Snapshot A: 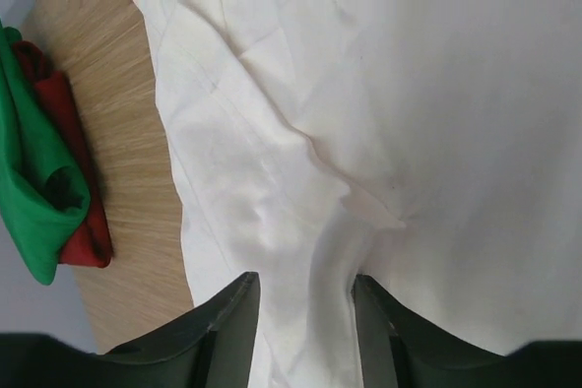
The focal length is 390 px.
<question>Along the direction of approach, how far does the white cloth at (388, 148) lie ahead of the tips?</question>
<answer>approximately 39 millimeters</answer>
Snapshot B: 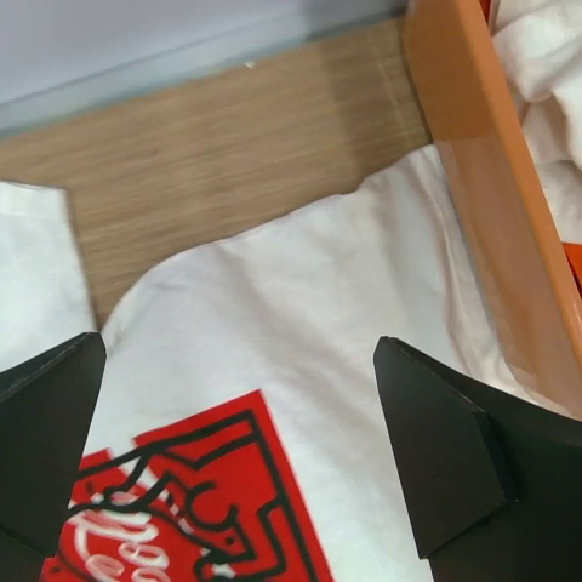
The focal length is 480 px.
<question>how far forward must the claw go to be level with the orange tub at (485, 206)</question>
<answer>approximately 132 millimeters</answer>
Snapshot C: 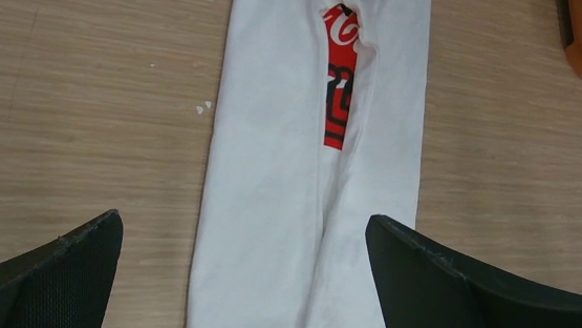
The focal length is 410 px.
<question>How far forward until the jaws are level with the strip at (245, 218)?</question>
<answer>approximately 136 millimeters</answer>
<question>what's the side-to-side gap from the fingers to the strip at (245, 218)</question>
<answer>left 7 millimeters</answer>
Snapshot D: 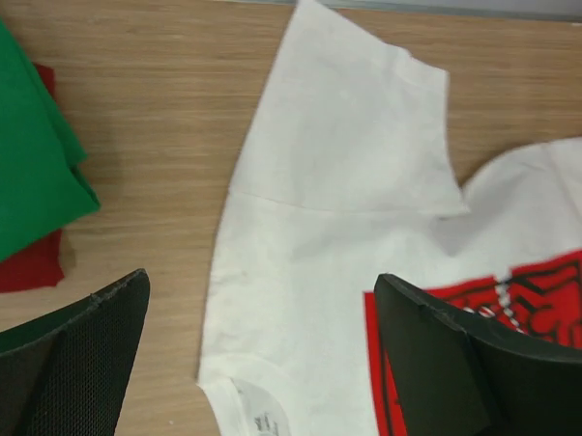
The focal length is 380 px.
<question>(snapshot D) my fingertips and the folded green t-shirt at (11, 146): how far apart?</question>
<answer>approximately 228 millimeters</answer>
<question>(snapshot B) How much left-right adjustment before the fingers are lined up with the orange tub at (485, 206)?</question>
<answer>right 142 millimeters</answer>
